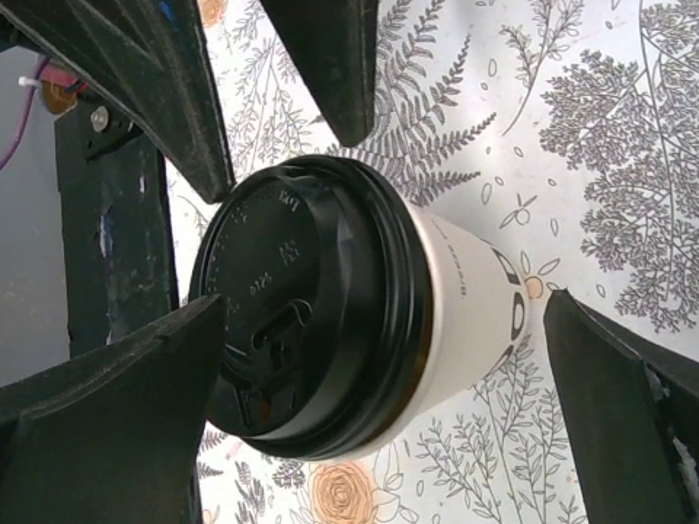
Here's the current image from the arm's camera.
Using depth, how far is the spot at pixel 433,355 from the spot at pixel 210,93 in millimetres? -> 87
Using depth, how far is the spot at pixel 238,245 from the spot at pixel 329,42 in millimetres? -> 68
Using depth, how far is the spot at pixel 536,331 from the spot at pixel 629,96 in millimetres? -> 105
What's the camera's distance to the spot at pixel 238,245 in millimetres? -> 180
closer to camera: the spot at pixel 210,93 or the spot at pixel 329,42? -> spot at pixel 210,93
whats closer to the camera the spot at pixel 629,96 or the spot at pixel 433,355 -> spot at pixel 433,355
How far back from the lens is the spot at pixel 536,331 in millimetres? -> 242
